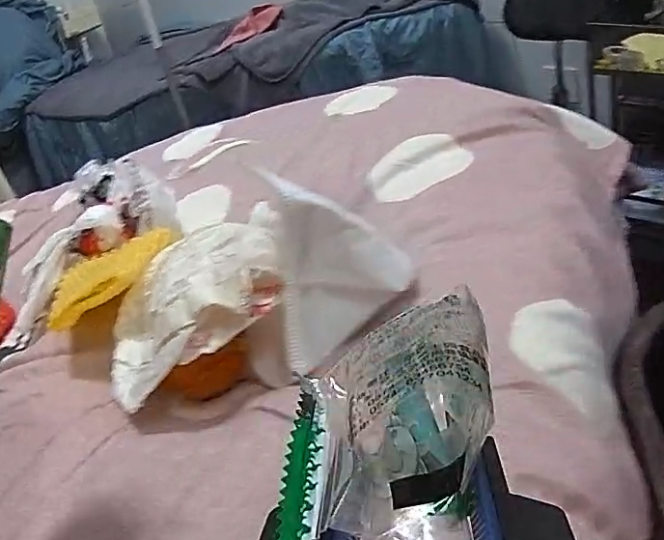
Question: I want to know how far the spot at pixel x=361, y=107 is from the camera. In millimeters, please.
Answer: 517 mm

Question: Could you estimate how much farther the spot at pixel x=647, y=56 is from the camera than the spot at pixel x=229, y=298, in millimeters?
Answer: 322 mm

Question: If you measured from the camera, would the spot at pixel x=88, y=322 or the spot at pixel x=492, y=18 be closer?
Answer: The spot at pixel x=88, y=322

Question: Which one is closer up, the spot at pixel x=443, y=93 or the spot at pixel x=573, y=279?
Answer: The spot at pixel x=573, y=279

